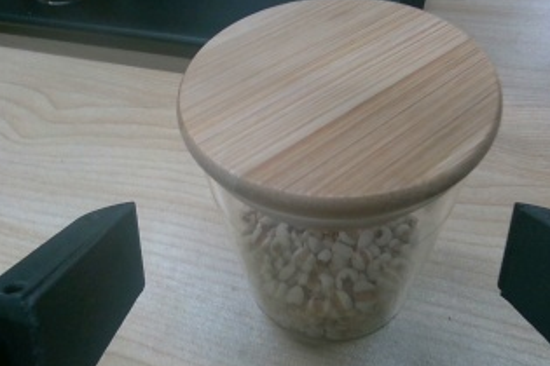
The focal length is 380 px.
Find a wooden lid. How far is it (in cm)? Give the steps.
Pixel: (341, 98)
Opposite edges: (178, 108), (500, 108)
Span in pixels = 500 - 178 = 322 px
Real span ≈ 6.2 cm
Distance from the camera = focal length × real span / span in pixels = 380 × 6.2 / 322 = 7.3 cm
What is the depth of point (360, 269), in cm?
8.3
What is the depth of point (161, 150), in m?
0.185
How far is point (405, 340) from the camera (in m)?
0.125
